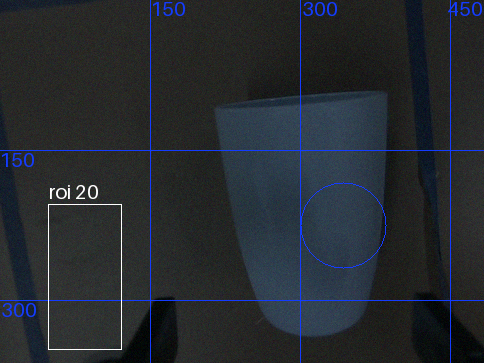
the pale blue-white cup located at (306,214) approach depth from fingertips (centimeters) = 1
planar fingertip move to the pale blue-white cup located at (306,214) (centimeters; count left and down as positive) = (-1, -4)
